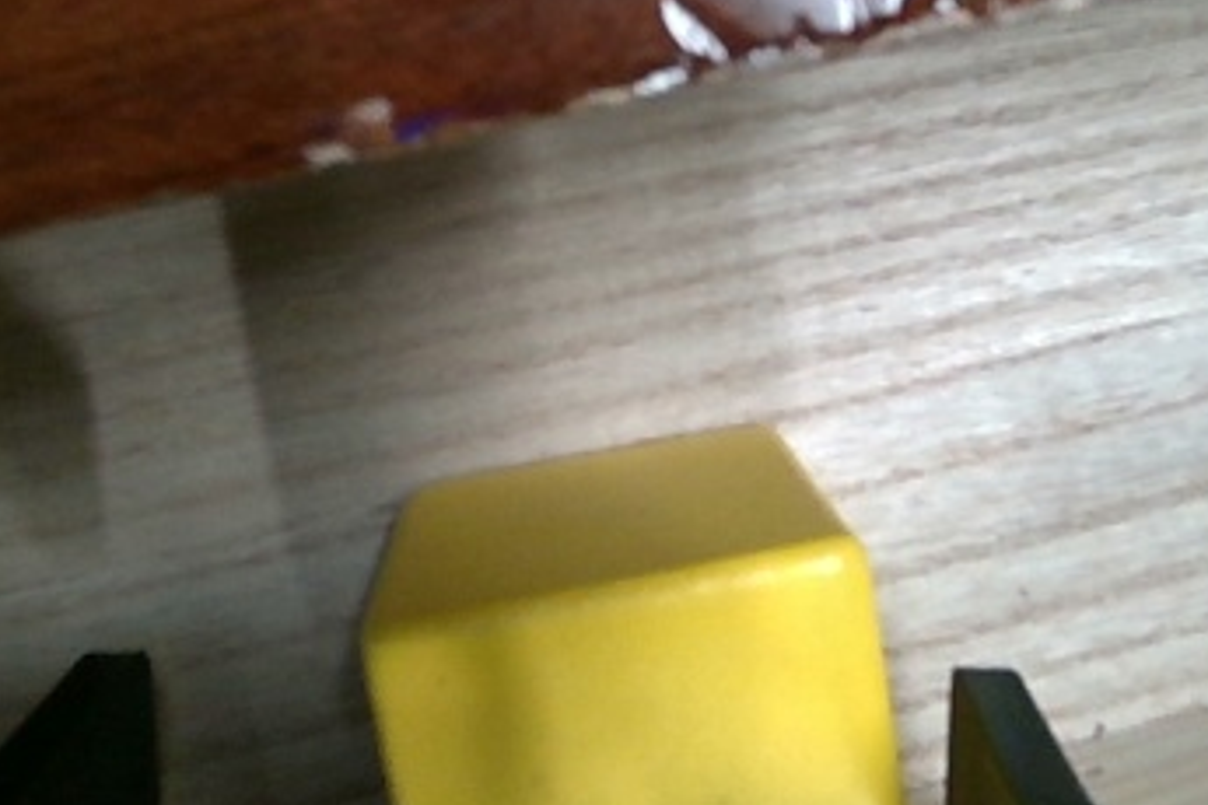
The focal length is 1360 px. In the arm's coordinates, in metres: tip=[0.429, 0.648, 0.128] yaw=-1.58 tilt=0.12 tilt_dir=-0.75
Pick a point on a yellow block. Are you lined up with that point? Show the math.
Yellow block: at (625, 663)
Going straight down, the gripper lands at: (563, 697)
Offset right in the picture ≈ 0.006 m
Offset up in the picture ≈ 0.015 m
Picture right, in the arm's axes = (cos(yaw), sin(yaw)) = (cos(-1.58), sin(-1.58)) = (-0.009, -1.000)
Picture up, in the arm's axes = (-sin(yaw), cos(yaw)) = (1.000, -0.009)
Move = offset right × picture right + offset up × picture up = 0.006 × (-0.009, -1.000) + 0.015 × (1.000, -0.009) = (0.015, -0.006) m
Target = tip + move = (0.429, 0.648) + (0.015, -0.006) = (0.444, 0.642) m
Length of the move = √(0.015² + (-0.006)²) = 0.016 m
Lined up (within 0.02 m)? 0.016 < 0.02, so yes
